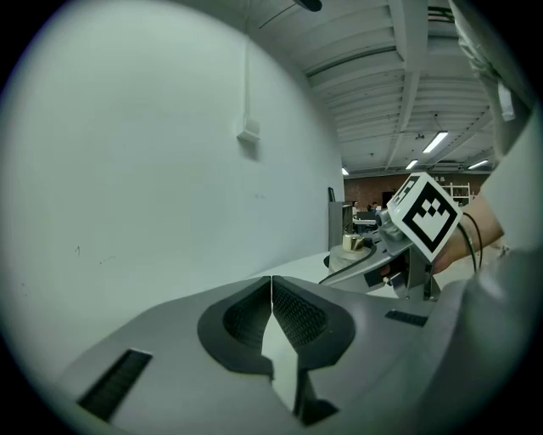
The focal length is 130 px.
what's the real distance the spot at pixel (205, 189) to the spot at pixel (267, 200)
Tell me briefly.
0.27 m or so.
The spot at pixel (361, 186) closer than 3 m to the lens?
no
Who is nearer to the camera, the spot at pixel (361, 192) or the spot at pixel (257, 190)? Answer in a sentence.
The closer one is the spot at pixel (257, 190).
